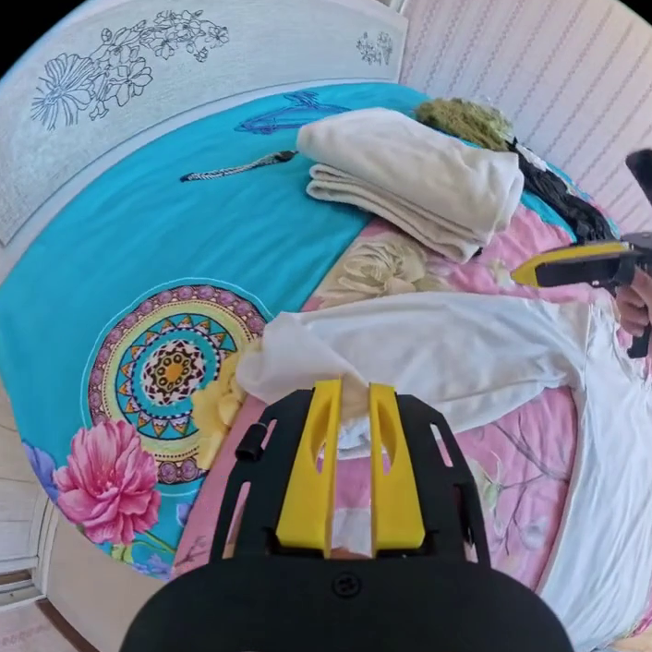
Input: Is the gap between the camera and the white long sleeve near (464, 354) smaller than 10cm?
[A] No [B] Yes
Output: A
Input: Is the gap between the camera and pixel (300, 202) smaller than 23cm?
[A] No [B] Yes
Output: A
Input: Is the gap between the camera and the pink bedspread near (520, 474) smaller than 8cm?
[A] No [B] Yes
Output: A
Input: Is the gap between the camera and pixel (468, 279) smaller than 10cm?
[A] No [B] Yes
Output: A
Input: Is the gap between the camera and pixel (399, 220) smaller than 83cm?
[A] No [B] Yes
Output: B
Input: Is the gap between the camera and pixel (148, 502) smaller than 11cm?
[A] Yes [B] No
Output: B
